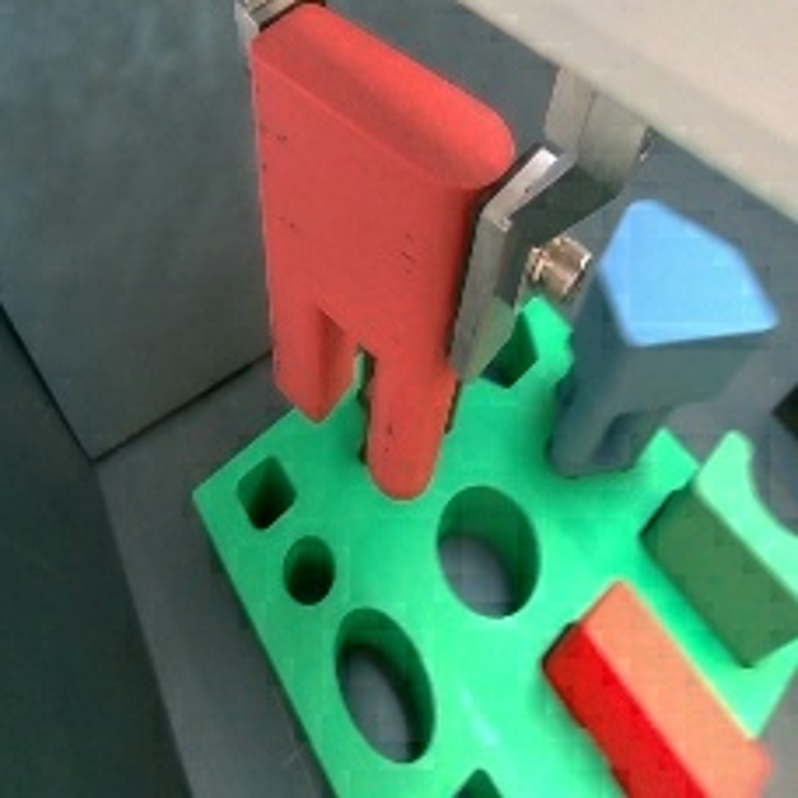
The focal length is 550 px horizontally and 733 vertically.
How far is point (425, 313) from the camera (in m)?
0.134
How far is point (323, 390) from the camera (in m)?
0.198
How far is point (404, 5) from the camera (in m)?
0.401
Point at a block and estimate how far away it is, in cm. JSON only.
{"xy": [663, 729], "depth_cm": 19.6}
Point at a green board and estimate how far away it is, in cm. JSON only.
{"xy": [323, 565], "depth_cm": 29.8}
